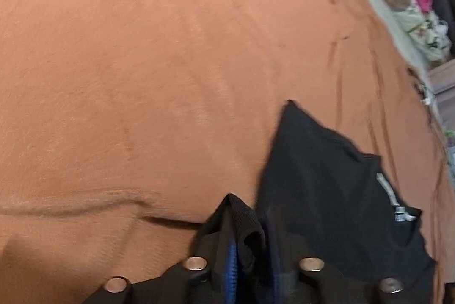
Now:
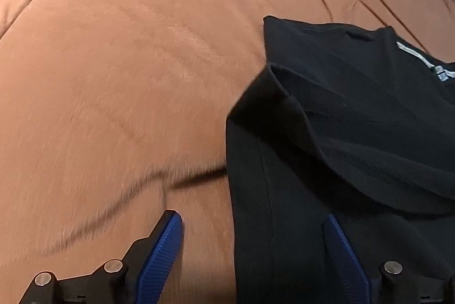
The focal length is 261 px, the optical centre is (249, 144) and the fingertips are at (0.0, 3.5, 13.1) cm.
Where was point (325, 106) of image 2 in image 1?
[299, 211]
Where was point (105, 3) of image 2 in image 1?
out of view
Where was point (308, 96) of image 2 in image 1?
[289, 197]
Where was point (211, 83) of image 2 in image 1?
[219, 139]
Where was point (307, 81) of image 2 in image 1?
[295, 180]
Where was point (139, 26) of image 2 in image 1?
[184, 41]
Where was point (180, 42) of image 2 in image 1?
[211, 81]
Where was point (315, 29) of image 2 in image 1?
[321, 132]
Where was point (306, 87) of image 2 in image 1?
[291, 187]
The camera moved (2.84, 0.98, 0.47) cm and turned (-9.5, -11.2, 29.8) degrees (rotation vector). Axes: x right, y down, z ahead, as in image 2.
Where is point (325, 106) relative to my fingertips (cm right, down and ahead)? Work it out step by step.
In image 1: (299, 211)
Lens distortion: small
Corrected for the turn = (299, 211) rotated by (9.5, 11.2, -29.8) degrees = (368, 123)
Shift in x = 368 - 325 = 43 px
Pixels from centre = 368 - 249 = 119 px
Depth = (focal length * move right - pixels from centre * move ahead) / shift = (261 * 2.84 - 119 * 0.47) / 43 = (741.24 - 55.93) / 43 = 685.31 / 43 = 15.9 cm
Right of the camera ~ 4.8 cm
Down from the camera ~ -2.4 cm
Offset = (right, down, depth) - fingertips = (4.8, -2.4, 15.9) - (0.0, 3.5, 13.1) = (4.8, -5.9, 2.8) cm
Between the fingers? no
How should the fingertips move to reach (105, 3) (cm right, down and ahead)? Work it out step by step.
In image 1: out of view, so can't triangulate
Depth by eye ~ 16.3 cm
Right of the camera ~ -11.6 cm
Down from the camera ~ -11.3 cm
Offset = (right, down, depth) - fingertips = (-11.6, -11.3, 16.3) - (0.0, 3.5, 13.1) = (-11.6, -14.8, 3.2) cm
Between the fingers? no
